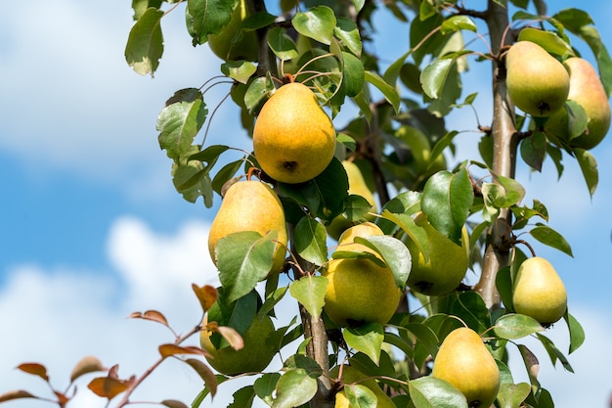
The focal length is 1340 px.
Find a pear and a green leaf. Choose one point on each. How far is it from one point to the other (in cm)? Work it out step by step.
Pear: pixel (293, 135), depth: about 111.2 cm
Green leaf: pixel (448, 202), depth: about 127.1 cm
Difference across the image: about 15.6 cm
Depth difference = 127.1 - 111.2 = 15.9 cm
Straight-line distance = sqrt(difference across the image^2 + depth difference^2) = sqrt(15.6^2 + 15.9^2) = 22.3 cm
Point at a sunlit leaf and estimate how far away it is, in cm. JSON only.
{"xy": [146, 42], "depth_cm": 129.1}
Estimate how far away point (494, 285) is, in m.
1.402
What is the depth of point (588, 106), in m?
1.479
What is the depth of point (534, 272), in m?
1.308
